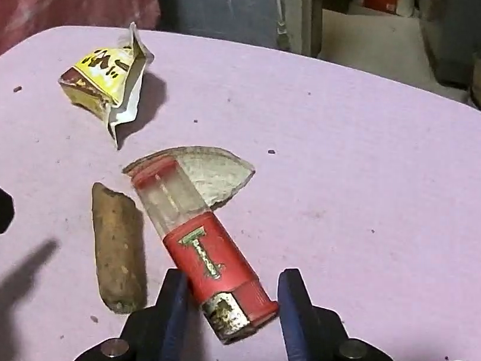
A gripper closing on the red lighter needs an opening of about twenty-two millimetres.
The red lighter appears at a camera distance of one hundred twenty millimetres.
